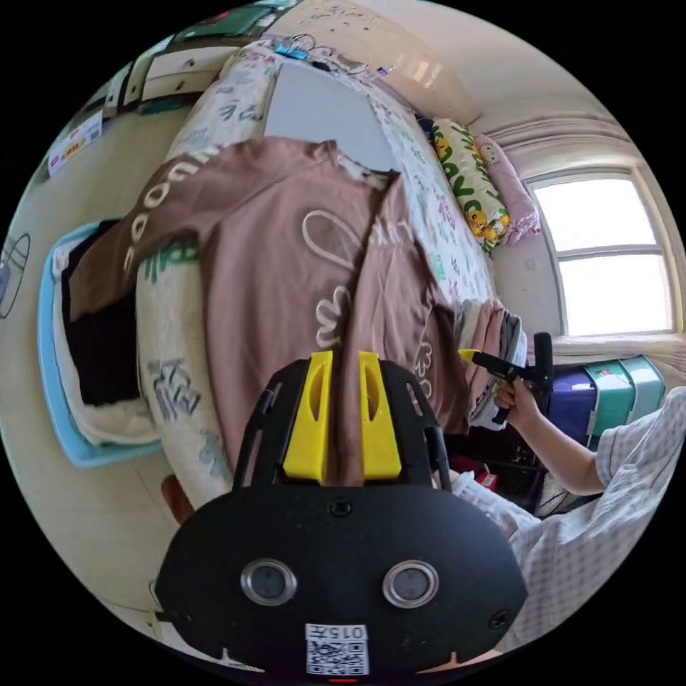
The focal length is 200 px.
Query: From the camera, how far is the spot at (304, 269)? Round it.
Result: Maybe 25 cm.
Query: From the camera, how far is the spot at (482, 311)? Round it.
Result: Maybe 45 cm.
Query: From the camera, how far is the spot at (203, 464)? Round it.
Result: Maybe 17 cm.
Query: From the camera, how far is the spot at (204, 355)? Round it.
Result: Maybe 18 cm.
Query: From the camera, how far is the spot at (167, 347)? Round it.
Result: Maybe 16 cm.
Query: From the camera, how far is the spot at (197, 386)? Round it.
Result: Maybe 18 cm.
